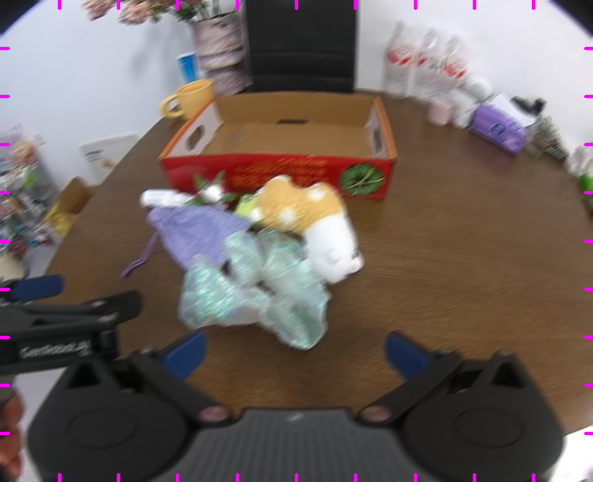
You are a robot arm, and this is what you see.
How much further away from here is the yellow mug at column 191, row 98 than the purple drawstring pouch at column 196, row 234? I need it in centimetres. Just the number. 18.0
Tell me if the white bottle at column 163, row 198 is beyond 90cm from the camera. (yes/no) no
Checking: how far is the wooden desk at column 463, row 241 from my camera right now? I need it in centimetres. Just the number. 33.2
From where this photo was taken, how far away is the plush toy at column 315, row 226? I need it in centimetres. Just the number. 29.5
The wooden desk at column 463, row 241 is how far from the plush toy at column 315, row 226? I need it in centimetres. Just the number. 21.5
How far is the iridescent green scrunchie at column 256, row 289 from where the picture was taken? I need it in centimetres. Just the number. 26.0
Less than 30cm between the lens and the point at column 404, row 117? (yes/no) no
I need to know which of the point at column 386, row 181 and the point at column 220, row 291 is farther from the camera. point at column 386, row 181
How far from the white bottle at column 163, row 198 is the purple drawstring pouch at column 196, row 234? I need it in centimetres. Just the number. 9.7
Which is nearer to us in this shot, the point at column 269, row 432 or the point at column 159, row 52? point at column 269, row 432
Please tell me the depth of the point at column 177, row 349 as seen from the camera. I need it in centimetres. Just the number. 10.1
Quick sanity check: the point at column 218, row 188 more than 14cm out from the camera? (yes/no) yes
